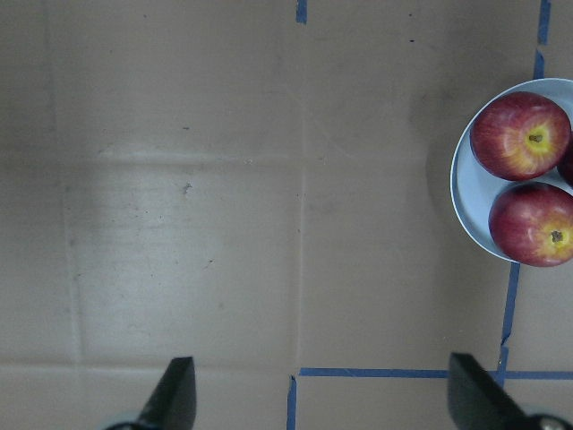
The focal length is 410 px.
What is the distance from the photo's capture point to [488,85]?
0.411 metres

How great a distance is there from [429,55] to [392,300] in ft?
0.842

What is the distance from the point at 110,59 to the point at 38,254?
0.221 metres

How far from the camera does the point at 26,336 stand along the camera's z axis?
1.516ft

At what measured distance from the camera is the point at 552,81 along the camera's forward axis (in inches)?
15.35

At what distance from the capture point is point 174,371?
13.1cm

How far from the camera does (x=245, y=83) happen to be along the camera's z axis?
0.411 m

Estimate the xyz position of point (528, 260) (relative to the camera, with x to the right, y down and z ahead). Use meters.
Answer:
(0.219, 0.044, 0.381)

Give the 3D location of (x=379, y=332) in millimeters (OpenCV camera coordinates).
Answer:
(97, 134, 460)

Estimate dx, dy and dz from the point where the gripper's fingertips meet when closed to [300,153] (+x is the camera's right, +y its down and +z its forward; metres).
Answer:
(-0.002, -0.120, 0.264)

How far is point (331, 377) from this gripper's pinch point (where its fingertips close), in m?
0.338

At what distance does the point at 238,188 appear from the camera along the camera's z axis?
1.412 feet

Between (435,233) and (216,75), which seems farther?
(435,233)

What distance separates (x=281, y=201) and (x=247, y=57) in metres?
0.146

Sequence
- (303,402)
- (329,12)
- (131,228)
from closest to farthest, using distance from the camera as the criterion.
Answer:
(329,12)
(131,228)
(303,402)

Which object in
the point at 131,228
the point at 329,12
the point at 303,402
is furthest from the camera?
the point at 303,402

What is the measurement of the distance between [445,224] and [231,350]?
272 mm

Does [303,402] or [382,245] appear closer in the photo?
[382,245]

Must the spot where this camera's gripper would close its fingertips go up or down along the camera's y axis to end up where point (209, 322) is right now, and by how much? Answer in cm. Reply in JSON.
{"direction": "down", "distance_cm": 6.3}

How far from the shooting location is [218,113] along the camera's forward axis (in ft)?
1.365

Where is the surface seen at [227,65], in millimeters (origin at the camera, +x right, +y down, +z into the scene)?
(-63, -144, 408)

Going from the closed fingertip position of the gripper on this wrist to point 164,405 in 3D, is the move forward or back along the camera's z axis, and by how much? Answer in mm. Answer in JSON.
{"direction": "back", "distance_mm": 47}

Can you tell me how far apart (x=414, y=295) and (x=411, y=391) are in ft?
0.382

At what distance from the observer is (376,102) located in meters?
0.414

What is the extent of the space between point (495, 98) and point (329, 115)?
155 mm

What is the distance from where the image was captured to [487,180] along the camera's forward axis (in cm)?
42.2

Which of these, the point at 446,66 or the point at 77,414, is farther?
the point at 77,414
